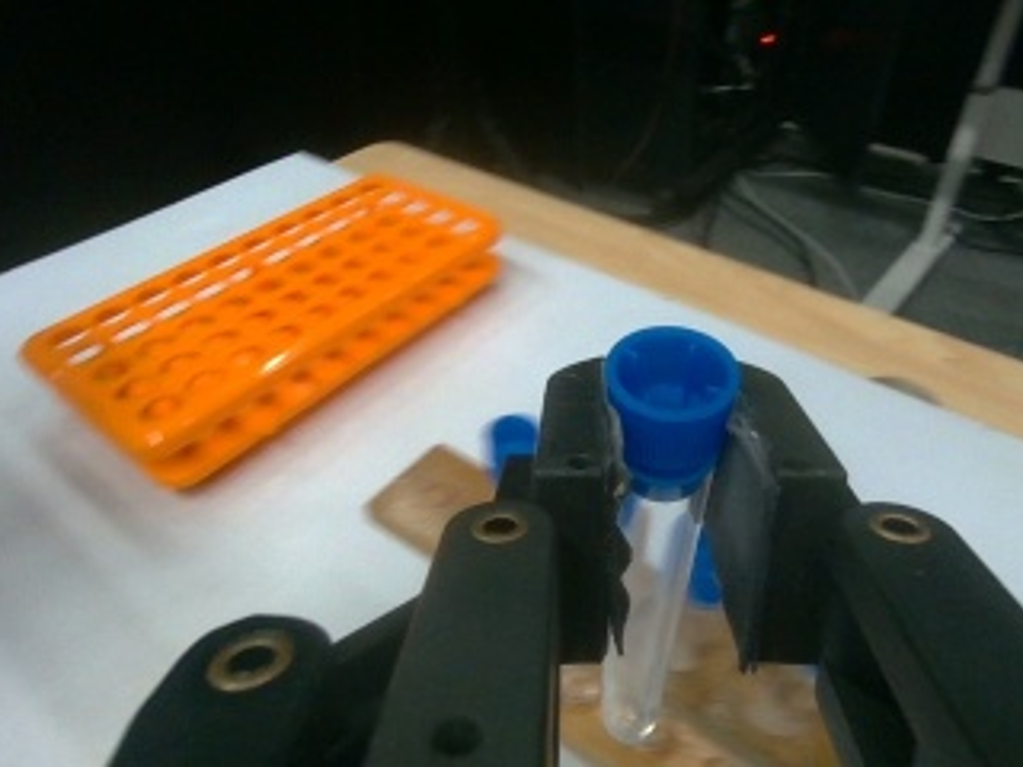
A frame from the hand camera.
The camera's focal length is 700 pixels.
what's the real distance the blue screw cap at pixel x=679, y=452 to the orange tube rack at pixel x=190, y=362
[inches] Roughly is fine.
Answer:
Somewhere around 13 in.
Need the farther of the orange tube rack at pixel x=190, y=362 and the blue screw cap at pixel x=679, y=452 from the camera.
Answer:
The orange tube rack is farther.
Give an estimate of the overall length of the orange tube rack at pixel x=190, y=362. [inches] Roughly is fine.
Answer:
9 in.
